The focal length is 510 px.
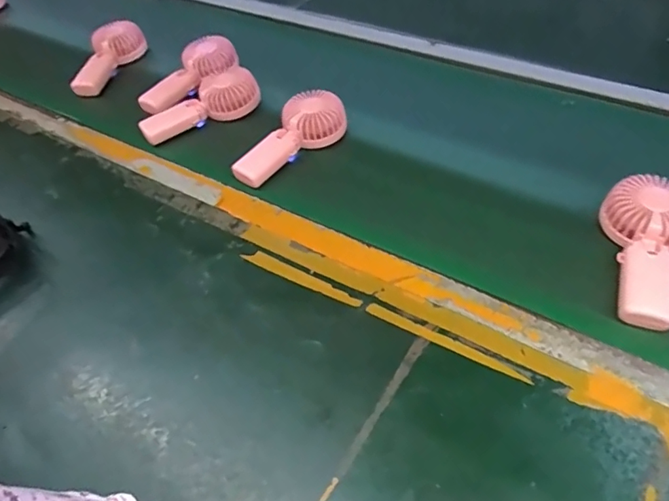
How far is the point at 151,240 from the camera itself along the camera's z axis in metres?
0.598

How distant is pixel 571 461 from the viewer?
40.5 cm

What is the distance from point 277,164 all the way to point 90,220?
245 millimetres

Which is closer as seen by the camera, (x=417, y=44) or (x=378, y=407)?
(x=378, y=407)

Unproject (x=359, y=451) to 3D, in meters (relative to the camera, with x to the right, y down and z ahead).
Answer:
(0.021, 0.170, 0.427)

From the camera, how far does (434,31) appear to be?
1057 mm

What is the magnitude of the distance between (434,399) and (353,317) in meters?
0.114

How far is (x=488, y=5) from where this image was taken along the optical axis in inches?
39.86

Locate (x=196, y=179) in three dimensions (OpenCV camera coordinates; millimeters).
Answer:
(-181, -93, 662)

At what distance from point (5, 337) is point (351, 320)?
0.370 m

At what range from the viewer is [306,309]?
20.58 inches

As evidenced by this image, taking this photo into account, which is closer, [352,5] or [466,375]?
[466,375]

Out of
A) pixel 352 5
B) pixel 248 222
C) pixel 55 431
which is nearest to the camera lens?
pixel 55 431

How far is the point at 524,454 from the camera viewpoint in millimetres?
411

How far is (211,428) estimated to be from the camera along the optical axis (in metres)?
0.447

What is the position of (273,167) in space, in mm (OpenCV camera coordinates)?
(-80, -109, 664)

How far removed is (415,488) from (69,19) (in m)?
1.110

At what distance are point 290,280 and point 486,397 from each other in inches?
9.10

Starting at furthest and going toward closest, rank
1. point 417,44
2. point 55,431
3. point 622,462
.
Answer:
point 417,44
point 55,431
point 622,462

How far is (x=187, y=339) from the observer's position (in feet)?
1.664

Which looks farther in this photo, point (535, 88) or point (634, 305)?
point (535, 88)

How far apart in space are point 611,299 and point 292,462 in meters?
0.347

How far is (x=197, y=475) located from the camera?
0.421 metres
